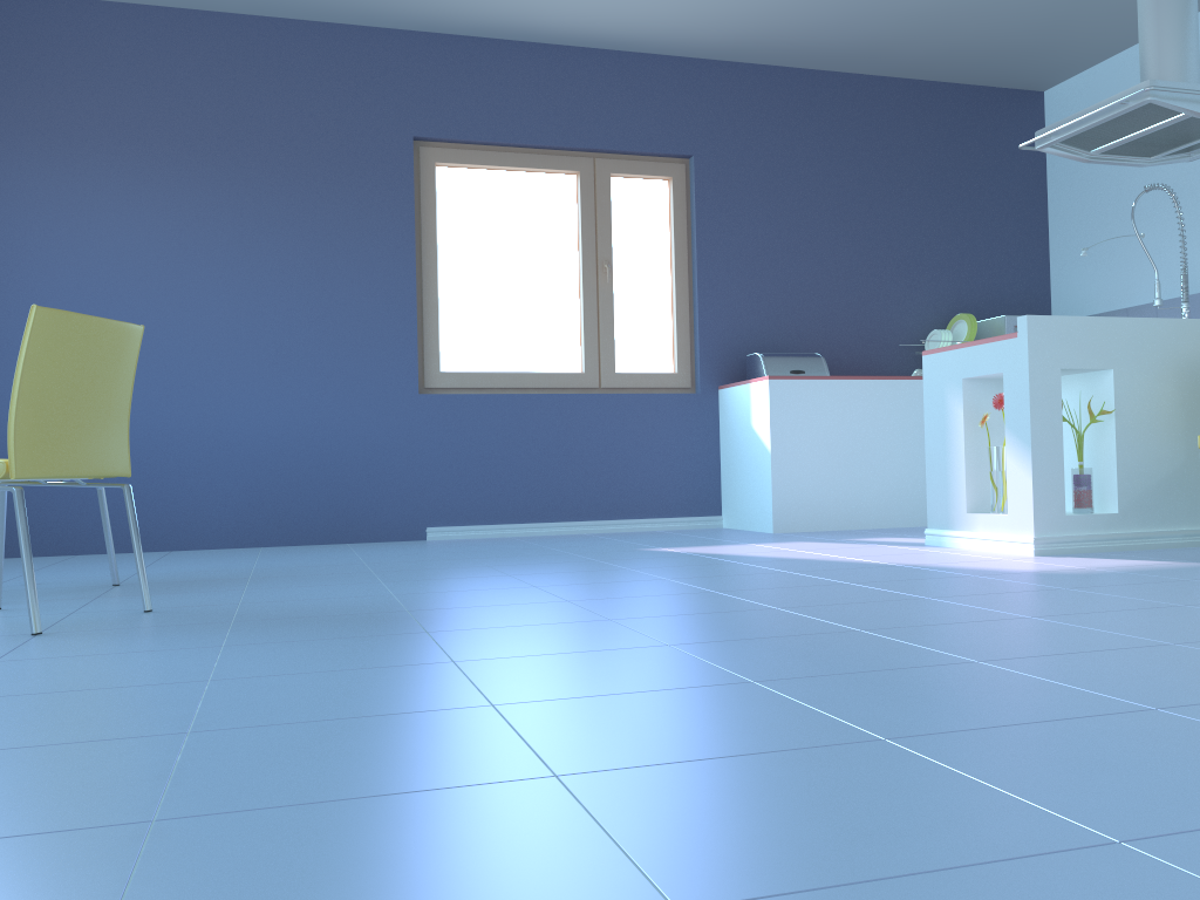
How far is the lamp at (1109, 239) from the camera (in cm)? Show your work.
Edges: (1080, 253), (1136, 233)
Physical size ≈ 31.4 cm
Apparent size = √((1136 − 1080)² + (253 − 233)²) = 59 px
Focal length ≈ 1040 px
Distance = focal length × physical size ÷ apparent size = 1040 × 31.4 ÷ 59 = 553.5 cm
